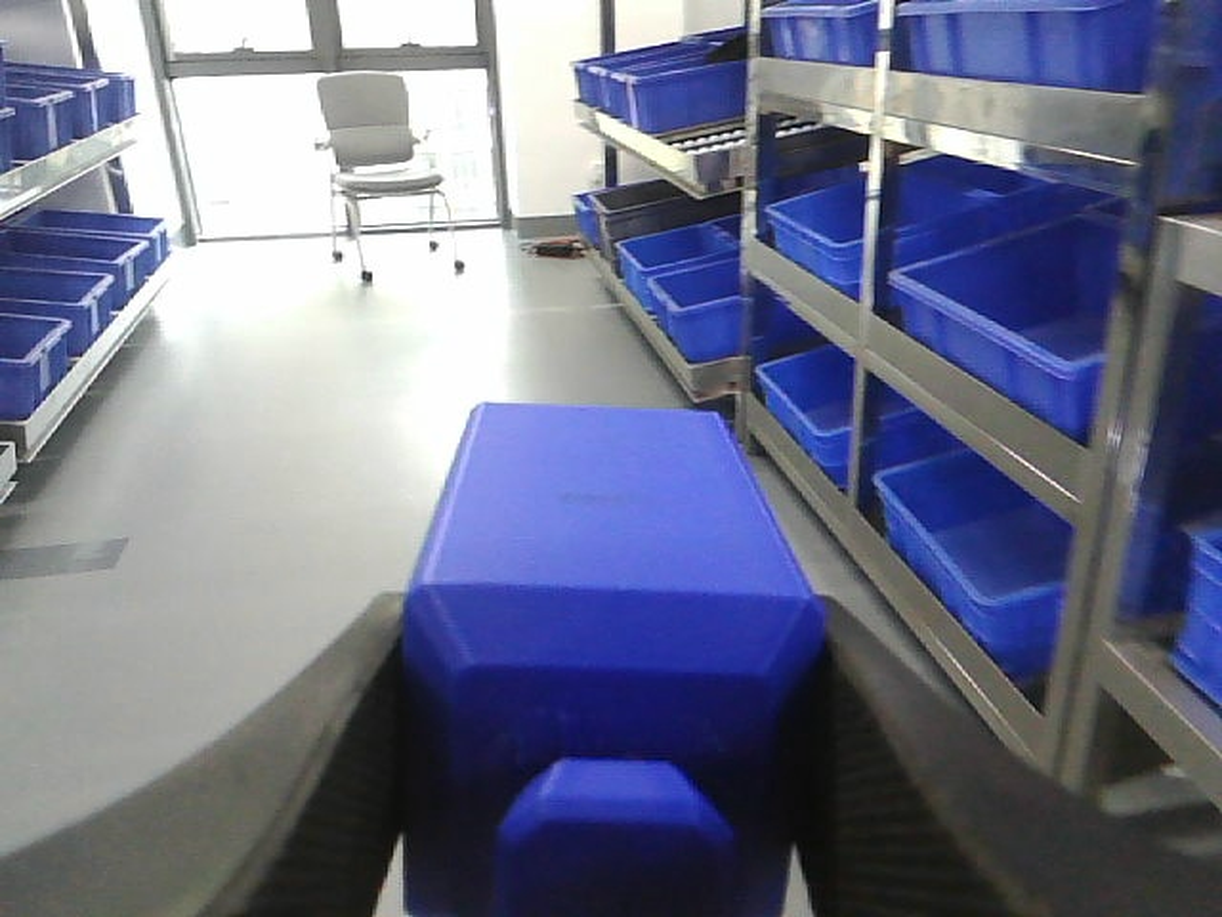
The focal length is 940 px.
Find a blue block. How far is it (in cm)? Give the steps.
Pixel: (613, 602)
Edge pixels: (405, 661), (816, 661)
Span in pixels = 816 - 405 = 411 px
Real span ≈ 4.5 cm
Distance = focal length · real span / span in pixels = 940 · 4.5 / 411 = 10.3 cm
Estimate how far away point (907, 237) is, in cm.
169.7
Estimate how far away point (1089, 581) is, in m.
1.146
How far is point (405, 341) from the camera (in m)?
3.538
